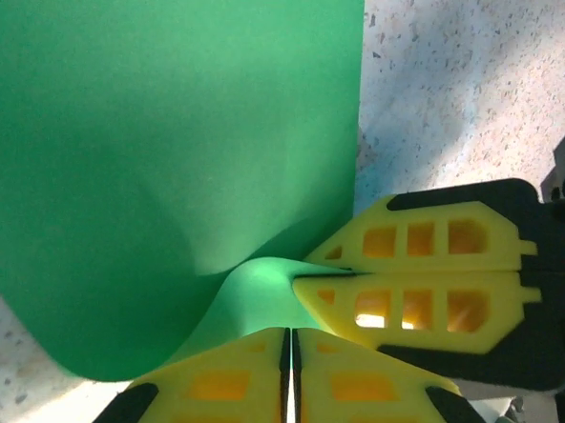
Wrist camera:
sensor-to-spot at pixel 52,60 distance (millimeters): 61
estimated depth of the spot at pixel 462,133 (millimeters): 172
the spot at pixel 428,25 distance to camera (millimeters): 124
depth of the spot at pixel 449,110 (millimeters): 155
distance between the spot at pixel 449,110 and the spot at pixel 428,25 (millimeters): 43
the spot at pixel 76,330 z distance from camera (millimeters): 81
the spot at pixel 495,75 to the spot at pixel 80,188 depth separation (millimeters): 103
